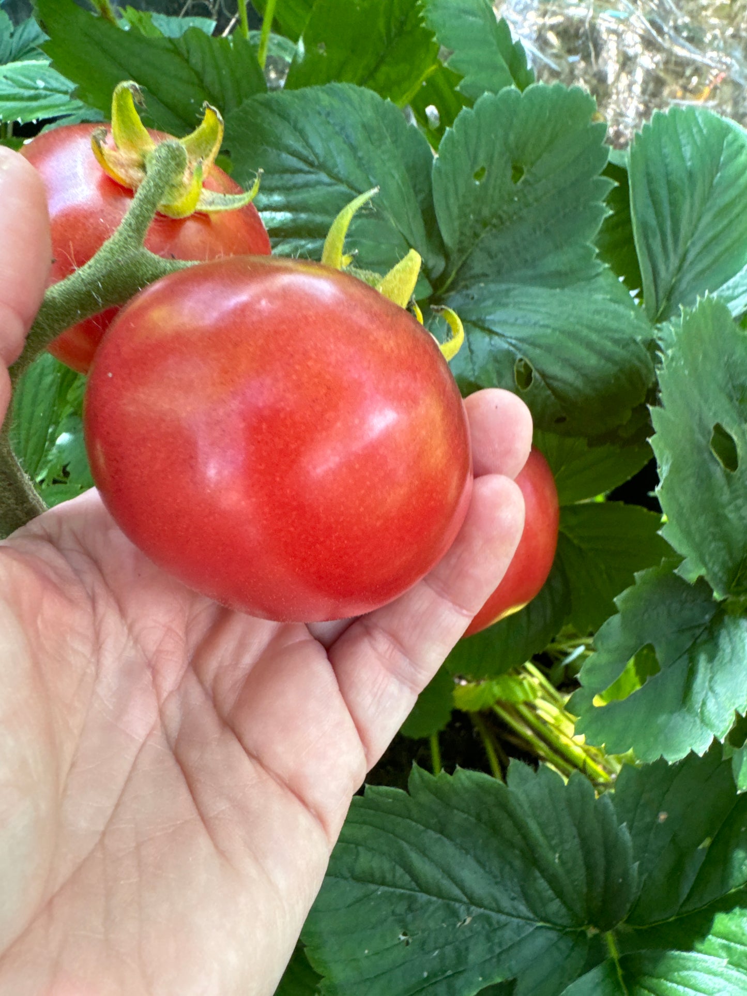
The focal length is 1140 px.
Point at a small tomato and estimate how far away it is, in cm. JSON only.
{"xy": [105, 212], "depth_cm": 24.0}
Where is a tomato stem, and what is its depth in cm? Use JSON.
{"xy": [109, 263], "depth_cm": 21.5}
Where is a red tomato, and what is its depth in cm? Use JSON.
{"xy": [279, 436], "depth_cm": 20.3}
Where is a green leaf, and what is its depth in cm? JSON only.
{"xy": [538, 262], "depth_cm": 30.5}
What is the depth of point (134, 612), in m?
0.26
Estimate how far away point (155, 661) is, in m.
0.26
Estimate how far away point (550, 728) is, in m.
0.38
